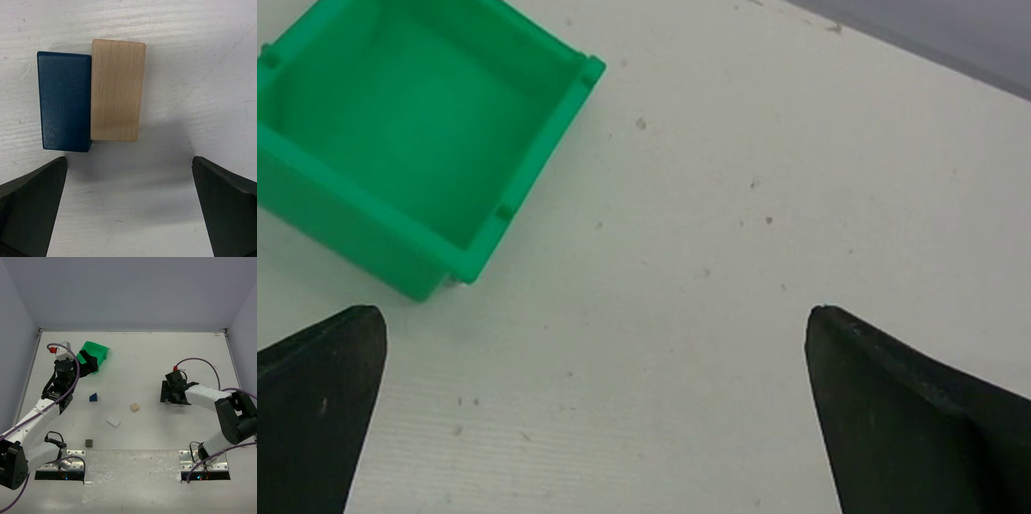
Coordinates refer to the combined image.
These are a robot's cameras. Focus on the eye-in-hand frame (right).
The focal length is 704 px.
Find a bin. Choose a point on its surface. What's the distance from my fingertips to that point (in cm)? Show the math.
Where the fingertips would meet: pixel (587, 356), depth ≈ 14.8 cm
Bin: pixel (336, 209), depth ≈ 29.9 cm
Forward = object depth - fingertip depth = 29.9 - 14.8 = 15.1 cm
Right of the fingertips ≈ -11.6 cm
Down from the fingertips ≈ -3.8 cm
Total distance = √(forward² + right² + down²) = √(15.1² + (-11.6)² + (-3.8)²) = 19.4 cm
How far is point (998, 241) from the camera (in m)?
0.594
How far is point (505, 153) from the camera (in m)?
0.406
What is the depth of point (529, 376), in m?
0.366
